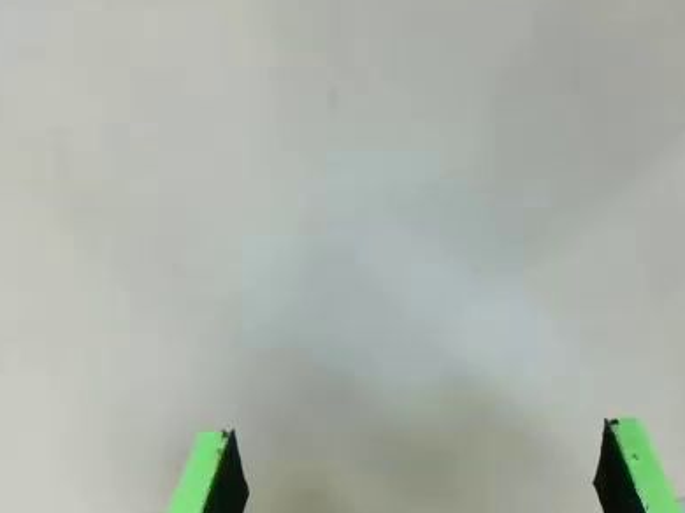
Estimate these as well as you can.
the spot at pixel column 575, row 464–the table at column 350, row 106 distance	18 centimeters
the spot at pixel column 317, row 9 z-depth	26 centimeters
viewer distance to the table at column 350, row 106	26 centimeters
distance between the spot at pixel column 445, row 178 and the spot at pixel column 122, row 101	14 centimeters
